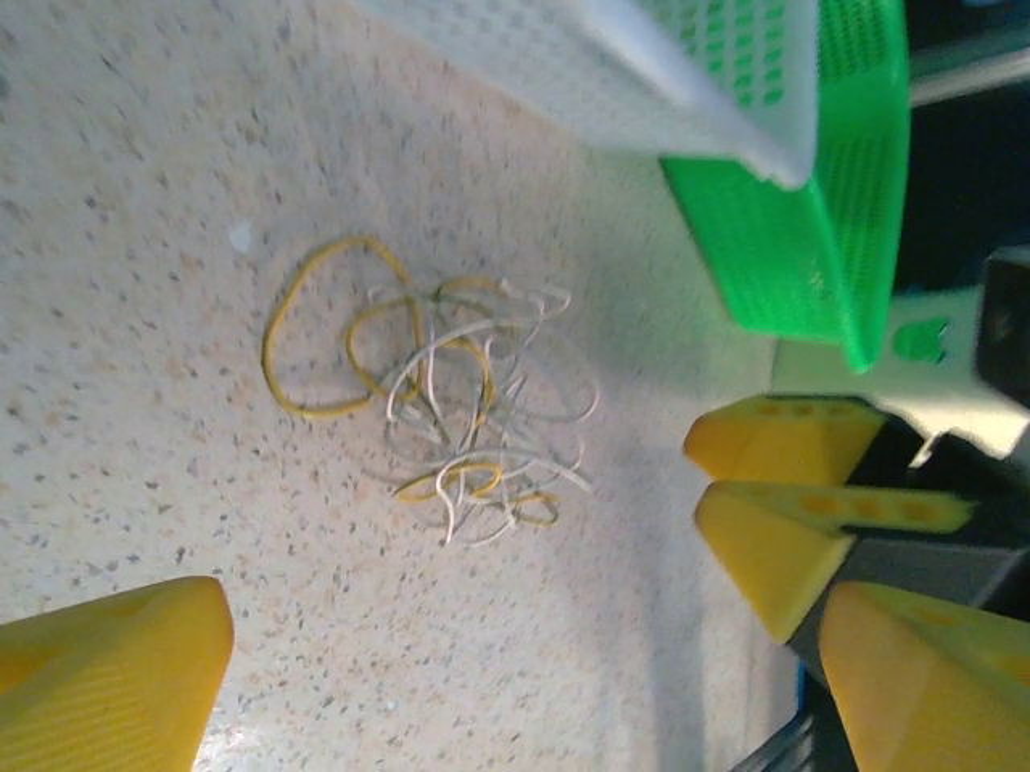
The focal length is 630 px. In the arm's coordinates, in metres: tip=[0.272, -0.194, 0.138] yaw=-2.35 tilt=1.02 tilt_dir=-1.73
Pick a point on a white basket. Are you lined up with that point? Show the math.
White basket: pixel (655, 76)
Where the gripper would land, going straight down: (156, 520)
Offset right in the image ≈ 0.088 m
Offset up in the image ≈ 0.128 m
Image right, in the arm's axes = (cos(yaw), sin(yaw)) = (cos(-2.35), sin(-2.35)) = (-0.703, -0.711)
Image up, in the arm's axes = (-sin(yaw), cos(yaw)) = (0.711, -0.703)
Move = offset right * image right + offset up * image up = 0.088 * (-0.703, -0.711) + 0.128 * (0.711, -0.703) = (0.029, -0.153) m
Target = tip + move = (0.272, -0.194) + (0.029, -0.153) = (0.301, -0.347) m
Distance to move = sqrt(0.029^2 + (-0.153)^2) = 0.156 m
Lined up (within 0.02 m)? 0.156 >= 0.02, so no
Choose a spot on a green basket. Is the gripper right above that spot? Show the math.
Green basket: pixel (802, 258)
Where the gripper would land, going straight down: (156, 520)
Offset right in the image ≈ 0.334 m
Offset up in the image ≈ 0.126 m
Image right, in the arm's axes = (cos(yaw), sin(yaw)) = (cos(-2.35), sin(-2.35)) = (-0.703, -0.711)
Image up, in the arm's axes = (-sin(yaw), cos(yaw)) = (0.711, -0.703)
Move = offset right * image right + offset up * image up = 0.334 * (-0.703, -0.711) + 0.126 * (0.711, -0.703) = (-0.145, -0.326) m
Target = tip + move = (0.272, -0.194) + (-0.145, -0.326) = (0.127, -0.520) m
Distance to move = sqrt((-0.145)^2 + (-0.326)^2) = 0.357 m
Lined up (within 0.02 m)? 0.357 >= 0.02, so no
